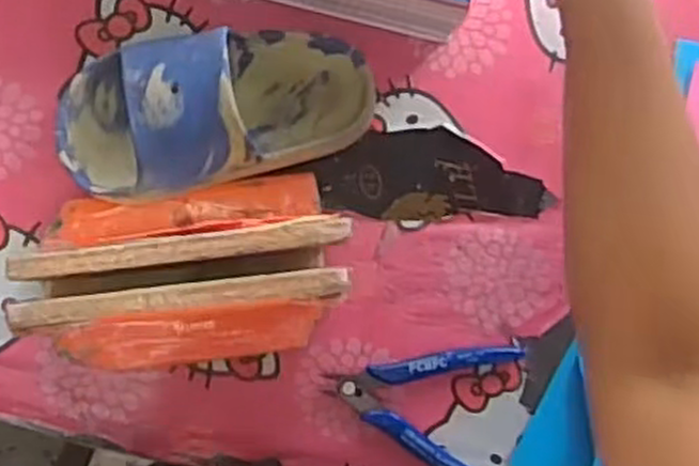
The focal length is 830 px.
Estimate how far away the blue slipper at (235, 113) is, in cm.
45.9
